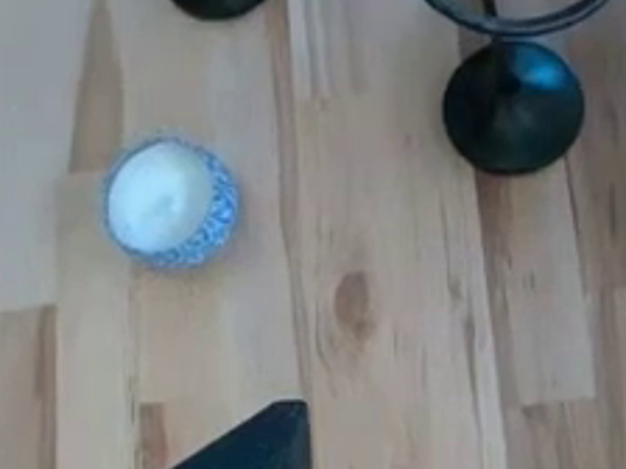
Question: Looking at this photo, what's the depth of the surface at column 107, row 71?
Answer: Somewhere near 0.517 m.

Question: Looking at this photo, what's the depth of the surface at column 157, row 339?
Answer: Somewhere near 0.466 m.

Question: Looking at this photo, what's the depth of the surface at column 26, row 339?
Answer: Somewhere near 0.486 m.

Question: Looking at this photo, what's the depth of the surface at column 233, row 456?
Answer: Somewhere near 0.089 m.

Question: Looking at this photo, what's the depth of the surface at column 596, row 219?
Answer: Somewhere near 0.420 m.

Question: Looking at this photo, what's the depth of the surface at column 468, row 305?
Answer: Somewhere near 0.426 m.

